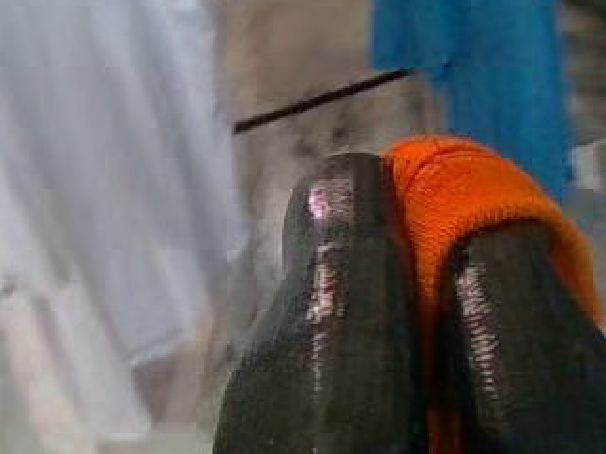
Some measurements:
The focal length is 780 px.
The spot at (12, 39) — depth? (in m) 0.61 metres
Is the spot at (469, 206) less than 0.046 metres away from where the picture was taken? No
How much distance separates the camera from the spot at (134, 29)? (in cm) 68 centimetres
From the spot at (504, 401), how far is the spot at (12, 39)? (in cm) 62 centimetres
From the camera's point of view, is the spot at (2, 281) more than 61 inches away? No
